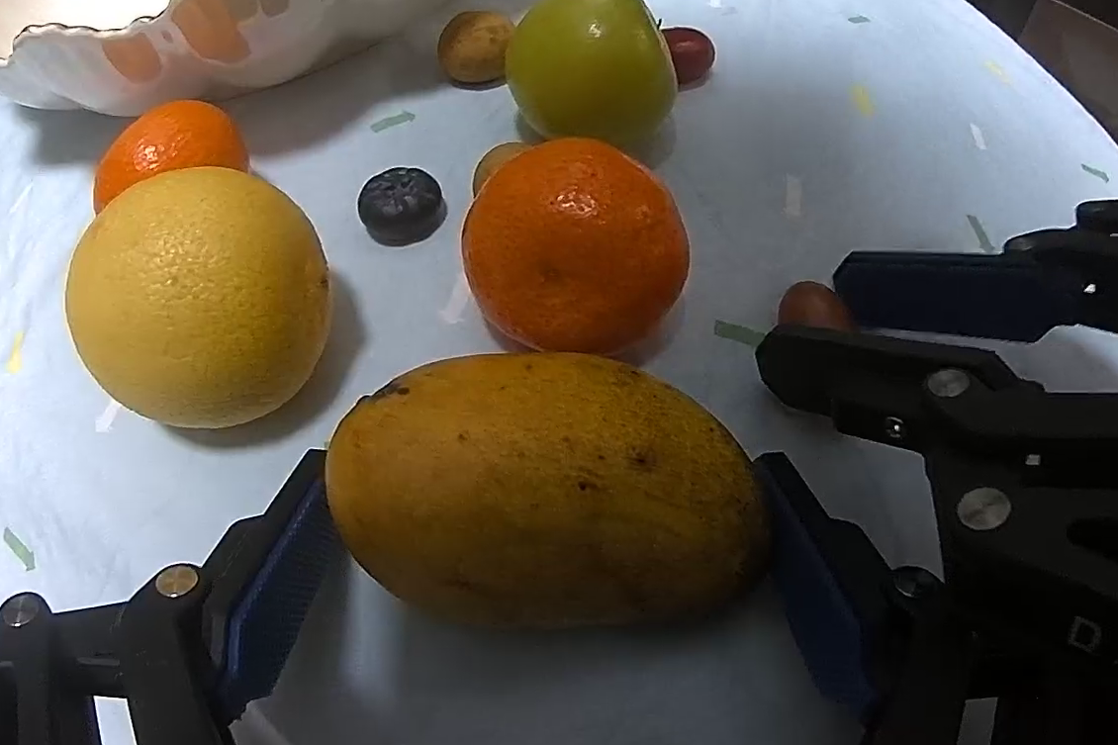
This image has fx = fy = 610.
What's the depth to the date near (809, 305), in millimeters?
125 millimeters.
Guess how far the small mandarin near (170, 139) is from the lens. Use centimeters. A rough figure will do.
It's roughly 13 centimeters from the lens.
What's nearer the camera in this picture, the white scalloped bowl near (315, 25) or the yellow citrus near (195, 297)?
Going with the yellow citrus.
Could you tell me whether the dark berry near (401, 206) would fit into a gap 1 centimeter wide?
No
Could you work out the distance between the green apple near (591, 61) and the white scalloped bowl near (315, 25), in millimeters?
Best guess: 79 millimeters.
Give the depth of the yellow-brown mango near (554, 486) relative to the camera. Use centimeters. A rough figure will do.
It's about 8 centimeters away.
